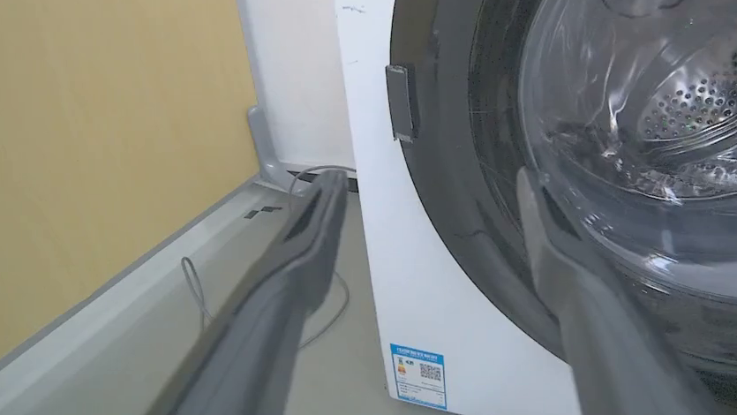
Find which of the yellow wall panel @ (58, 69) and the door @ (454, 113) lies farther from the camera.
The yellow wall panel is further away.
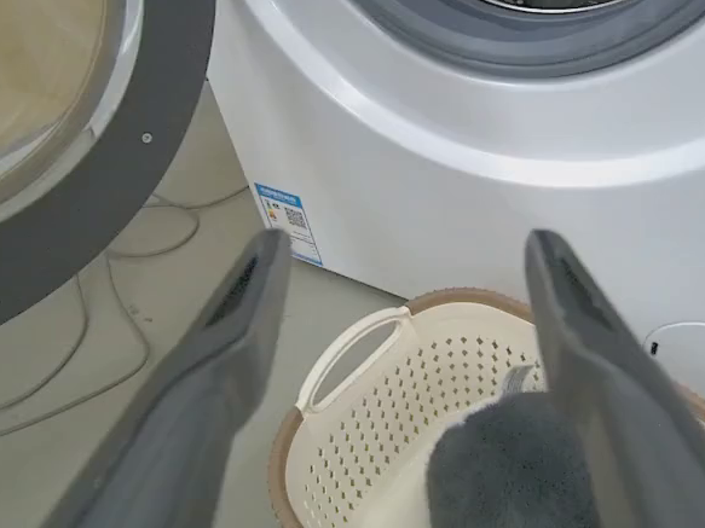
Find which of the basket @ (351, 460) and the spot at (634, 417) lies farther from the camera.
The basket @ (351, 460) is further away.
